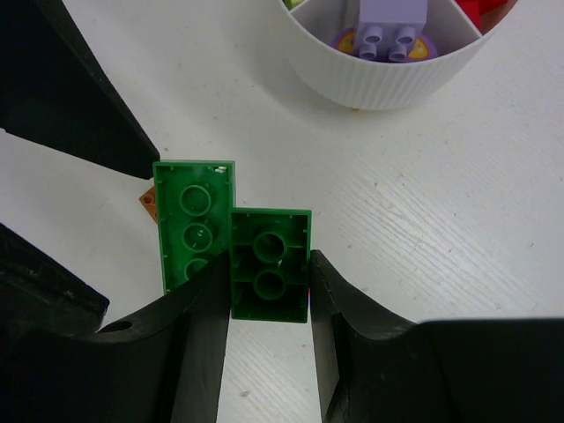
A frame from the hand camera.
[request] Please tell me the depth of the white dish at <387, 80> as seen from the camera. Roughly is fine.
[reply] 20 centimeters
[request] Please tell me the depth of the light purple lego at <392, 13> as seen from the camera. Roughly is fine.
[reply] 16 centimeters
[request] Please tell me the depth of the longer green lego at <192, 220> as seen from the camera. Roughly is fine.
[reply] 14 centimeters
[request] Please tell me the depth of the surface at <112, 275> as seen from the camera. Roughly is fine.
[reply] 29 centimeters
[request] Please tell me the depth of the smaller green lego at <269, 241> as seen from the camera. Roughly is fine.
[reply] 14 centimeters
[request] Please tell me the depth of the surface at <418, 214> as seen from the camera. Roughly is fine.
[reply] 27 centimeters
